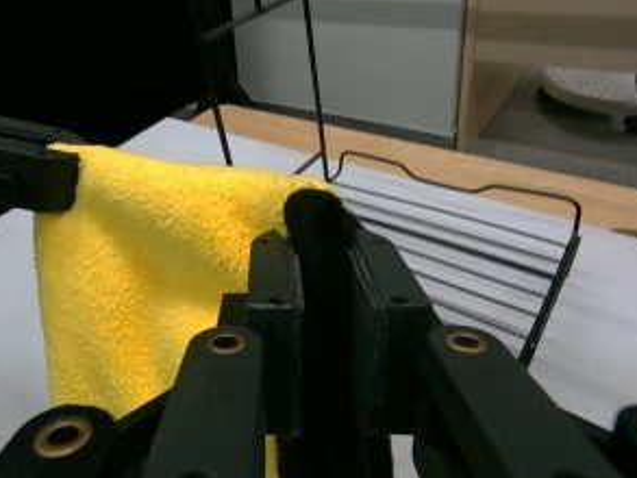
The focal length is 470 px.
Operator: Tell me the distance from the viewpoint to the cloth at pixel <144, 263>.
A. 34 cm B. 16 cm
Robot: B. 16 cm
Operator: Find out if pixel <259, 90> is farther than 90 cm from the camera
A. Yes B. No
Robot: A. Yes
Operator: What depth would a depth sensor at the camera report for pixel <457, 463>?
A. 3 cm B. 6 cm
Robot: B. 6 cm
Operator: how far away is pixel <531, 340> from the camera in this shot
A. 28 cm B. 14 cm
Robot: A. 28 cm
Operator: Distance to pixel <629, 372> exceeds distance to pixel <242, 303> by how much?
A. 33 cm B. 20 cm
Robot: B. 20 cm
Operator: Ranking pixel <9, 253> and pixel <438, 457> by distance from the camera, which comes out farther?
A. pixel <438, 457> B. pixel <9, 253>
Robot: B. pixel <9, 253>
